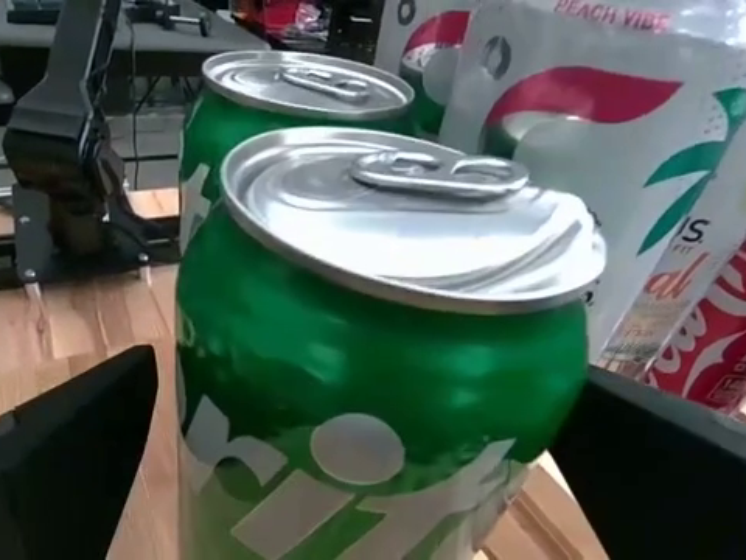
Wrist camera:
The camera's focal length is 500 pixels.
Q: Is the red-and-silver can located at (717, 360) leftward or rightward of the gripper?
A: right
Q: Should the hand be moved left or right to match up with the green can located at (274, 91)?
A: left
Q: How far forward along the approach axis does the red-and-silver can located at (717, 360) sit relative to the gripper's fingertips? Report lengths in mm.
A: 69
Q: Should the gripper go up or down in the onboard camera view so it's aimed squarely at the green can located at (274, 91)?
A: up
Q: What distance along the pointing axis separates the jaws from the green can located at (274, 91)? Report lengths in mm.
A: 29
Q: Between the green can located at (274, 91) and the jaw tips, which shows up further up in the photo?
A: the green can located at (274, 91)
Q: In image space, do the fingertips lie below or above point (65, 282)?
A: below
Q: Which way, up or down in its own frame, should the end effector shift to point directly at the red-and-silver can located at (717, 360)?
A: down
